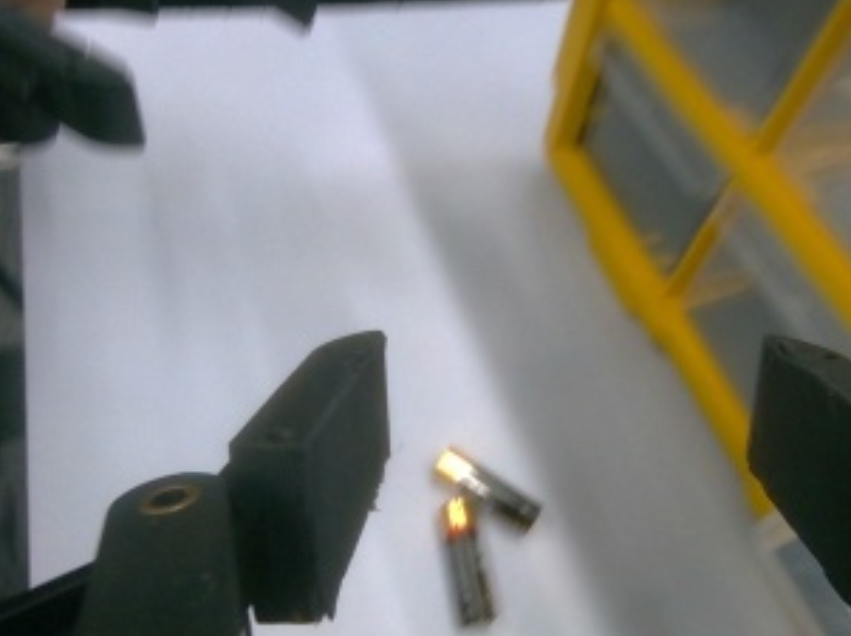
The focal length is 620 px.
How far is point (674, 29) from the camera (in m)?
0.276
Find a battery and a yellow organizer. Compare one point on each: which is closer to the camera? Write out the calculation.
Battery: pixel (479, 481), depth ≈ 26.3 cm
Yellow organizer: pixel (798, 168), depth ≈ 23.5 cm
Depths: 23.5 < 26.3
Closer to the camera: yellow organizer
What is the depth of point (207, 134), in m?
0.359
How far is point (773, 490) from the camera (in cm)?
9.5
